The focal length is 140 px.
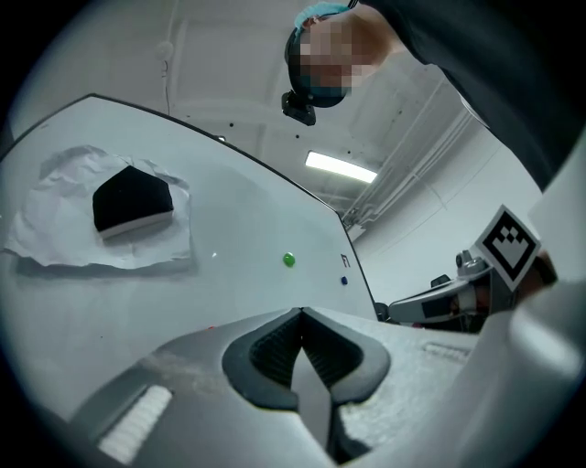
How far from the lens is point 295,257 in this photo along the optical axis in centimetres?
32.9

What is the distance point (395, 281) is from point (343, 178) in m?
2.681

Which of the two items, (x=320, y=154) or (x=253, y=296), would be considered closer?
(x=253, y=296)

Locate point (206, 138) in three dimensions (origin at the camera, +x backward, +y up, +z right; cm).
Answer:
(-31.6, 29.6, -26.9)

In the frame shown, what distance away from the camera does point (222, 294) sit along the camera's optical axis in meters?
0.174

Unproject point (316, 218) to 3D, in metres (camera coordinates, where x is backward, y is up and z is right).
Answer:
(-0.530, 0.072, 0.076)

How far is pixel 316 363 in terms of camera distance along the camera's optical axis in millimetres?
80

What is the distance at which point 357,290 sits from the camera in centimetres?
47.4

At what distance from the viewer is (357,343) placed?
0.054 m

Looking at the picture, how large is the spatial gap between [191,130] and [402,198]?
3727mm

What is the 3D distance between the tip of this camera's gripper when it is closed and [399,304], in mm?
124

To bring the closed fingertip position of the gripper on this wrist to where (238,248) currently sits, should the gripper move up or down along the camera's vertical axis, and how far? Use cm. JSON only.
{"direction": "up", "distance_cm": 3.4}

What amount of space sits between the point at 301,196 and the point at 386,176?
2881 millimetres

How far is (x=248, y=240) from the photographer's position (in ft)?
0.846

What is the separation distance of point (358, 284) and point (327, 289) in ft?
0.751

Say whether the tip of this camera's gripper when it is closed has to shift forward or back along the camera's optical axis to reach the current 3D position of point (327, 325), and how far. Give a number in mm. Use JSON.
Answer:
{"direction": "back", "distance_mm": 35}

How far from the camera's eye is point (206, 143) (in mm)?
306

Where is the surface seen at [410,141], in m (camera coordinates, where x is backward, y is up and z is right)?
(-1.906, 1.887, 2.224)

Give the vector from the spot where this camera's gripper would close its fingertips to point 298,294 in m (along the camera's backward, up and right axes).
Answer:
(-0.163, -0.066, -0.005)

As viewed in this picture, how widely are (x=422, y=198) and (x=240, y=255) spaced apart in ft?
11.561

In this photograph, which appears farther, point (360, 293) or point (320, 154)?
point (320, 154)

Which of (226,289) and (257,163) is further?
(257,163)

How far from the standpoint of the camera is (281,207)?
0.401 m

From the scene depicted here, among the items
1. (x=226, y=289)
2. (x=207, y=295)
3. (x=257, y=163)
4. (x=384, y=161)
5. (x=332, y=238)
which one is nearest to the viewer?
(x=207, y=295)

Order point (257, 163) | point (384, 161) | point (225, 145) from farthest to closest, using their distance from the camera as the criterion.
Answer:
point (384, 161)
point (257, 163)
point (225, 145)

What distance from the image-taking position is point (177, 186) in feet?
0.612

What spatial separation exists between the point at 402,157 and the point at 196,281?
3.565 m
